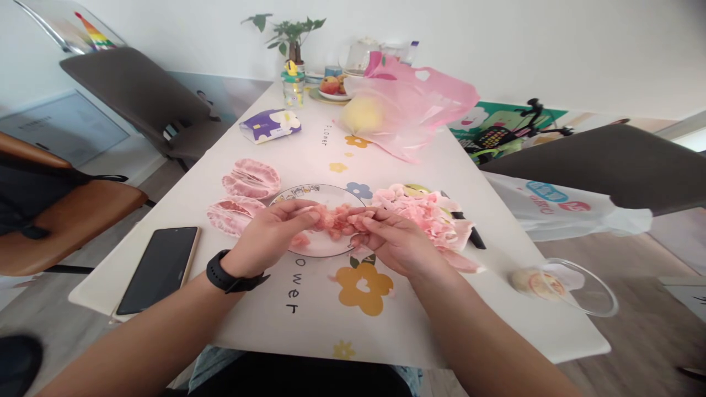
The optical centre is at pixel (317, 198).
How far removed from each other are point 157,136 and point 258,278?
107.2cm

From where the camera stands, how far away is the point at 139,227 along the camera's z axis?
33.3 cm

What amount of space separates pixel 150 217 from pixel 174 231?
8.2cm

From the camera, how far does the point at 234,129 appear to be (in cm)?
57.3

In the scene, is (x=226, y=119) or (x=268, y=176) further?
(x=226, y=119)

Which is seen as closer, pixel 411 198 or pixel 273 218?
pixel 273 218

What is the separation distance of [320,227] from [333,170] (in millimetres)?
286

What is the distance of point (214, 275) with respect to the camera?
18.9 centimetres

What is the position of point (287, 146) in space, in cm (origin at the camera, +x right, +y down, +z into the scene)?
(-9.3, -21.6, 53.4)

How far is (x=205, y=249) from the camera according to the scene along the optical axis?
310mm

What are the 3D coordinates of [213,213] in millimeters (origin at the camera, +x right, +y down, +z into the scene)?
(-190, 35, 312)

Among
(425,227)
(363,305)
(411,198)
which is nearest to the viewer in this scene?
(363,305)

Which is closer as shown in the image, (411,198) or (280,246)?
(280,246)

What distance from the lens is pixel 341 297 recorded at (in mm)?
273

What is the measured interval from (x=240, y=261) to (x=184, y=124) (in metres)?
1.416

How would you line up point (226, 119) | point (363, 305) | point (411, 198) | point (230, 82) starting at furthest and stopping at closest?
point (226, 119) > point (230, 82) > point (411, 198) > point (363, 305)

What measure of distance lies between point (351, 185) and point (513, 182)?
69.1 cm

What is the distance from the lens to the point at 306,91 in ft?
2.708

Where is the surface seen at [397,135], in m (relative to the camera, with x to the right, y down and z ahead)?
(0.213, -0.225, 0.457)

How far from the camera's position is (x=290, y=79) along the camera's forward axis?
0.592 meters

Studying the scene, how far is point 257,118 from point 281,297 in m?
0.579

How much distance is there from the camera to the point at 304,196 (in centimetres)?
39.1

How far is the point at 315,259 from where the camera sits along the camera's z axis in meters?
0.309
